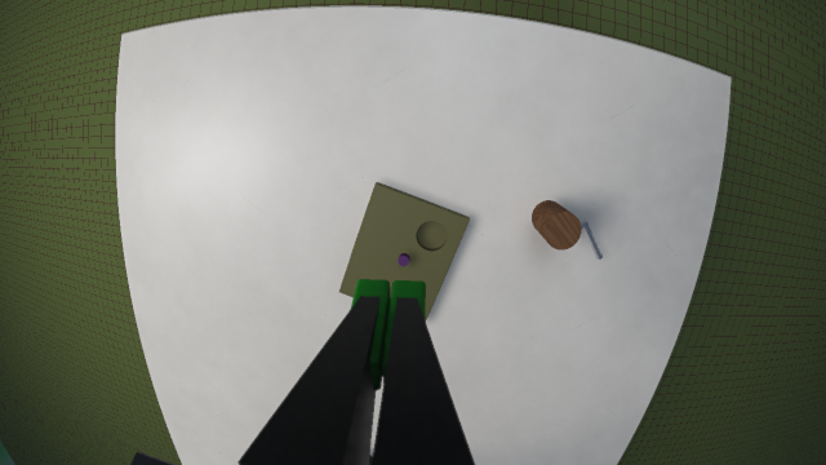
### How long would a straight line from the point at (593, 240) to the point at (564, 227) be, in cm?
5.8

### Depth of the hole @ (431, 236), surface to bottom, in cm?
0.6

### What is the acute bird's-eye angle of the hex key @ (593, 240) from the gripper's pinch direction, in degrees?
56

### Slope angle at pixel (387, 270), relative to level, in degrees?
0

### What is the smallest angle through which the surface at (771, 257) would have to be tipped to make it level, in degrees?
0

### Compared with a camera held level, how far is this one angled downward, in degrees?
74

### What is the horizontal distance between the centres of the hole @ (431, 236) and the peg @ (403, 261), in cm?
2.8

